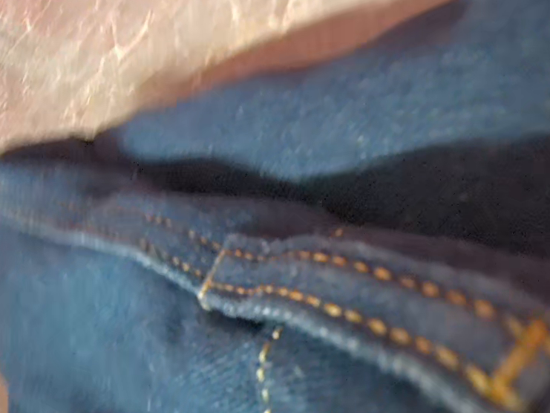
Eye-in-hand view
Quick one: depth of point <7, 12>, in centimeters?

The depth of point <7, 12> is 40.4 centimeters.

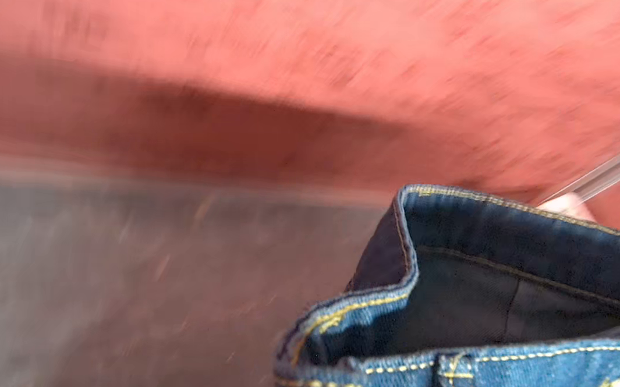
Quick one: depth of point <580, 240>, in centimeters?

The depth of point <580, 240> is 21.6 centimeters.

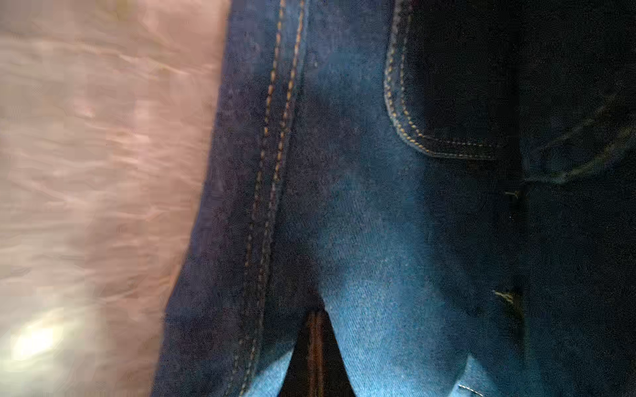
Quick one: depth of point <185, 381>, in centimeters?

The depth of point <185, 381> is 7.3 centimeters.

